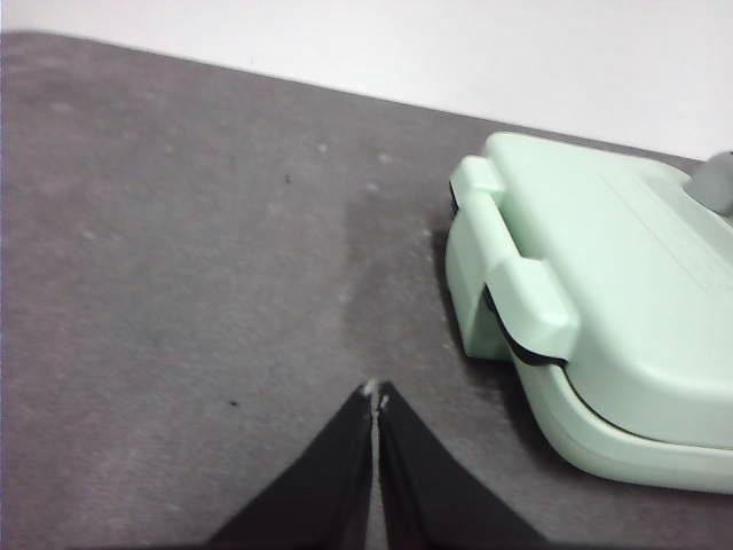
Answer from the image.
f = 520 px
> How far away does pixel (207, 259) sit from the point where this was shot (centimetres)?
33.9 cm
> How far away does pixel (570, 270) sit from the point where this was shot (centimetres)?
24.9 cm
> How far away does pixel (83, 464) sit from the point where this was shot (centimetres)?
21.4 cm
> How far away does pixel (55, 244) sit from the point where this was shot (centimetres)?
31.9 cm
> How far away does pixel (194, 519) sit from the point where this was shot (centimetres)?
20.6 cm
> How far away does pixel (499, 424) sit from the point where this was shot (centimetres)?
27.7 cm
